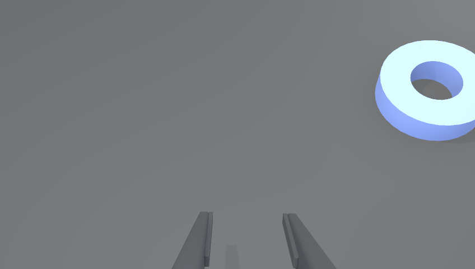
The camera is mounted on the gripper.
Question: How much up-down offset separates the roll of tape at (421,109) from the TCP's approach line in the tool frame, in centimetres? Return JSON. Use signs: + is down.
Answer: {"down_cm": -2.9}

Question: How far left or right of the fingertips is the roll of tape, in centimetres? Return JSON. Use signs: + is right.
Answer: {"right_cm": 11.2}

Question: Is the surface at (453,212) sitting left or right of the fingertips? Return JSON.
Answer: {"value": "right"}

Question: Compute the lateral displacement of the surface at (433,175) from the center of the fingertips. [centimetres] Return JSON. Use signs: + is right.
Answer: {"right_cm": 11.8}

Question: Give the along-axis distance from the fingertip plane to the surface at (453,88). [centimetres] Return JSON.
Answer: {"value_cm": 10.4}

